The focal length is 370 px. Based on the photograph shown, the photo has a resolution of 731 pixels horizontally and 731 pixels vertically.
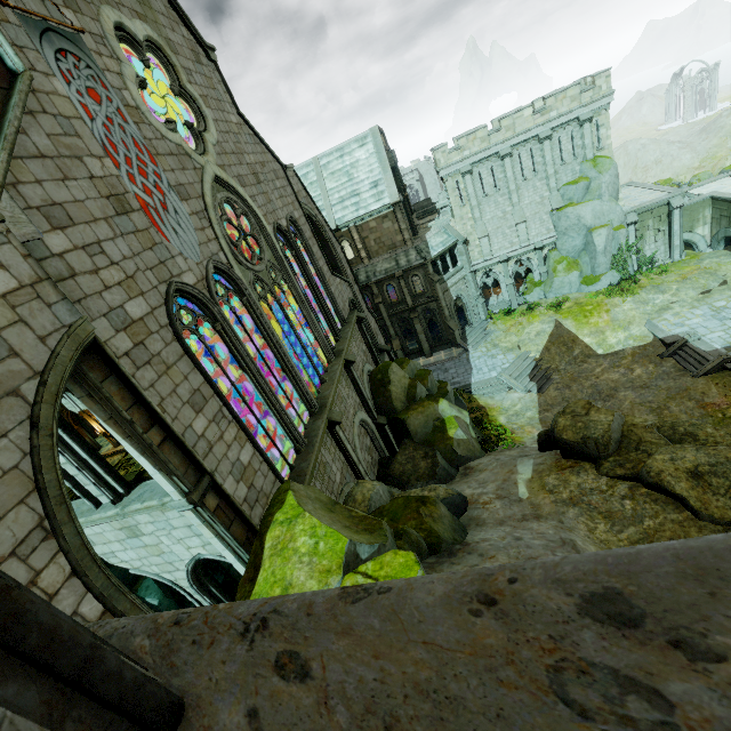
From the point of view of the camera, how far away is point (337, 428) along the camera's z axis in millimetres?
15406

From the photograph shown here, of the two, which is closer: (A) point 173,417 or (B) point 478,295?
(A) point 173,417

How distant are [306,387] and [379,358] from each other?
13830 mm

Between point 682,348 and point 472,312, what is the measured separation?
17.0 m

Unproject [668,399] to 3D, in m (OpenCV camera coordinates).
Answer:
(19.20, 2.13, 23.14)

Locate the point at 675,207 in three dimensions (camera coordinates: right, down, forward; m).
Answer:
(26.34, -13.44, 31.05)

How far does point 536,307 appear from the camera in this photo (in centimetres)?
3531

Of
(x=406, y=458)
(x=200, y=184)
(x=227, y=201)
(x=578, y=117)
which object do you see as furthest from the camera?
(x=578, y=117)

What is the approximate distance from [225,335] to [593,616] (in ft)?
38.1

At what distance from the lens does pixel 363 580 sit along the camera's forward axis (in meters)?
6.57

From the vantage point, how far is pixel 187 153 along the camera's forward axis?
11984mm

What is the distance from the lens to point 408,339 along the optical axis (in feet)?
133

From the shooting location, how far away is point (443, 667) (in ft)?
2.18

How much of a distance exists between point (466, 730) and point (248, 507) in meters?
10.2

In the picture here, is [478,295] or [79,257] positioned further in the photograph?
[478,295]

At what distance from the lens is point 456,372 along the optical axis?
33031 mm

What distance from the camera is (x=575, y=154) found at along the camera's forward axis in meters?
30.9

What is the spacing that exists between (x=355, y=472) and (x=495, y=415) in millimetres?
14914

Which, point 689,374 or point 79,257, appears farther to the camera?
point 689,374

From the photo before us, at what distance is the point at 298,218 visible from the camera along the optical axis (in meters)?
20.5

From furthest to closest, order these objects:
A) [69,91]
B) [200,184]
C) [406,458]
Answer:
[406,458] → [200,184] → [69,91]

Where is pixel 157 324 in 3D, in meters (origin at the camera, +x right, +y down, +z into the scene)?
(-4.94, -0.96, 8.66)

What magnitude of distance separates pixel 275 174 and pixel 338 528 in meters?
18.0
